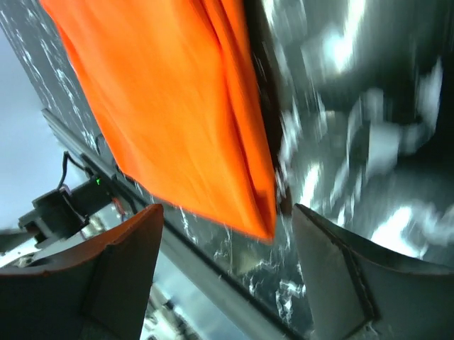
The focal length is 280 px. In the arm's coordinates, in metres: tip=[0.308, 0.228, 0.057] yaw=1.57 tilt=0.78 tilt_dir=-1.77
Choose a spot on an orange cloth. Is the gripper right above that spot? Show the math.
Orange cloth: pixel (163, 66)
Going straight down, the gripper lands at: (269, 174)
Gap right in the picture ≈ -0.072 m
Gap up in the picture ≈ 0.052 m
Picture right, in the arm's axes = (cos(yaw), sin(yaw)) = (cos(1.57), sin(1.57)) = (0.001, 1.000)
Picture up, in the arm's axes = (-sin(yaw), cos(yaw)) = (-1.000, 0.001)
Move = gap right × picture right + gap up × picture up = -0.072 × (0.001, 1.000) + 0.052 × (-1.000, 0.001) = (-0.052, -0.072) m
Target = tip + move = (0.308, 0.228) + (-0.052, -0.072) = (0.256, 0.156) m
Length of the move = √((-0.052)² + (-0.072)²) = 0.089 m
Lined up (within 0.02 m)? 0.089 ≥ 0.02, so no
